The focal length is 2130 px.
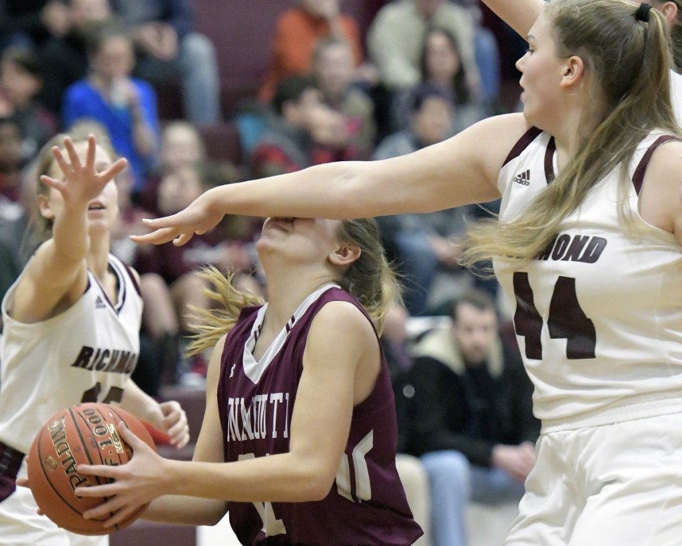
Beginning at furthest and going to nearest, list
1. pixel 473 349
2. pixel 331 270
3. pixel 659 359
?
pixel 473 349 > pixel 331 270 > pixel 659 359

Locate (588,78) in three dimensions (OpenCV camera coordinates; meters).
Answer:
(0.61, -0.48, 5.24)

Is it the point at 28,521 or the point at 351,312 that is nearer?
the point at 351,312

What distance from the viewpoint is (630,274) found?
4.89 meters

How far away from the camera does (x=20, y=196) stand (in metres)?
13.5

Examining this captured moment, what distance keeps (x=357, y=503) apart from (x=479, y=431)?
7215 mm

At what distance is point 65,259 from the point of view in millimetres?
6445

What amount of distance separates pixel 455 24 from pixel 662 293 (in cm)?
1433

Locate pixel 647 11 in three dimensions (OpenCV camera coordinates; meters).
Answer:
(0.75, -0.64, 5.19)

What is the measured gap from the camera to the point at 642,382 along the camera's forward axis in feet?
16.3

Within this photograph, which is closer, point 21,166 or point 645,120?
point 645,120

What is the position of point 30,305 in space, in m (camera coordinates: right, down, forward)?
(-0.99, 0.10, 6.83)

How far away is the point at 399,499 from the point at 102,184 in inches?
50.6

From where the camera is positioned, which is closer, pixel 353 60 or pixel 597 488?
pixel 597 488

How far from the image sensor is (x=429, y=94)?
55.5 feet

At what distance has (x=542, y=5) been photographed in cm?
612

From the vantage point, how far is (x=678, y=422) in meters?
4.91

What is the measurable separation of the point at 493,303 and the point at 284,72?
5539 mm

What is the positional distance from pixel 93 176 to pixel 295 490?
1.48 meters

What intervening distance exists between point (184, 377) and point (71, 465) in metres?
7.79

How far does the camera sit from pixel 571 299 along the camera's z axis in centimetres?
502

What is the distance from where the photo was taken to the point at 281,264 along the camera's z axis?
5.75 meters

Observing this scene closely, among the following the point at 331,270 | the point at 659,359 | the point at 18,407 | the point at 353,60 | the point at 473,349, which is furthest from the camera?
the point at 353,60
